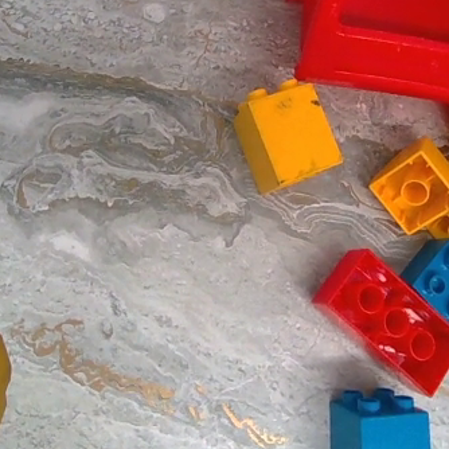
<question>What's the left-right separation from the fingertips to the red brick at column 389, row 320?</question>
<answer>Right by 2.2 inches.</answer>
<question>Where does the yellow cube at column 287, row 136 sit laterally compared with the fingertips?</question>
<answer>Right by 0.3 inches.</answer>
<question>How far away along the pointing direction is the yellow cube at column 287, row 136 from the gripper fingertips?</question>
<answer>5.5 inches.</answer>
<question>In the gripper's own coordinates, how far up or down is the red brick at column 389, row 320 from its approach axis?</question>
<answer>Down by 3.8 inches.</answer>
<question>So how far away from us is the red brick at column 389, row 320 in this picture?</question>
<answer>9.4 inches.</answer>
